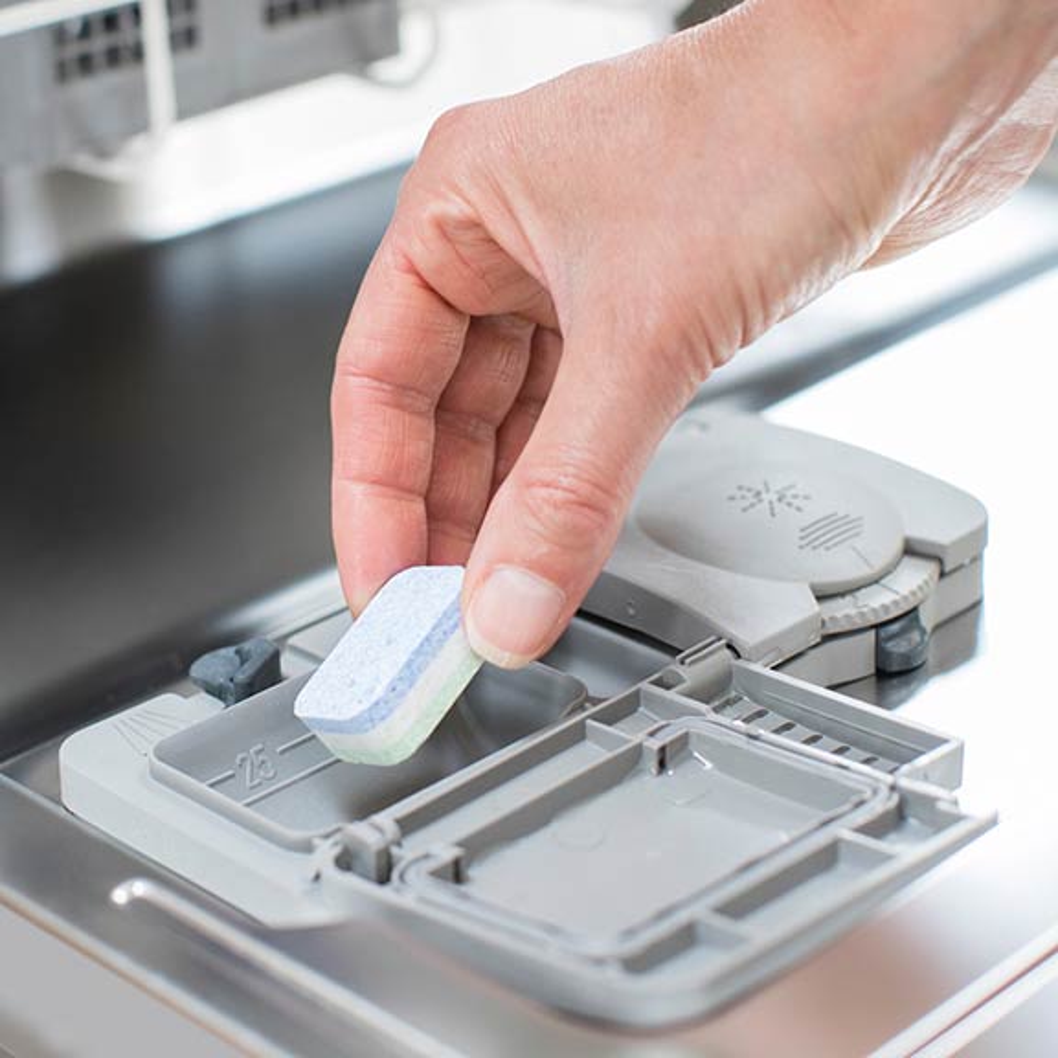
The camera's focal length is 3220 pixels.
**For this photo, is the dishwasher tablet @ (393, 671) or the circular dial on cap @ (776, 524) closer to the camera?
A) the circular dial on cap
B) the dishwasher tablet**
B)

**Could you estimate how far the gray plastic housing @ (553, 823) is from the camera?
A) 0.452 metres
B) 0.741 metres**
A)

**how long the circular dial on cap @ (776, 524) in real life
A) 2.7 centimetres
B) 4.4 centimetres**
B)

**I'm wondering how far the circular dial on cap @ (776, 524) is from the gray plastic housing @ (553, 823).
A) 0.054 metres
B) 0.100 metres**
B)

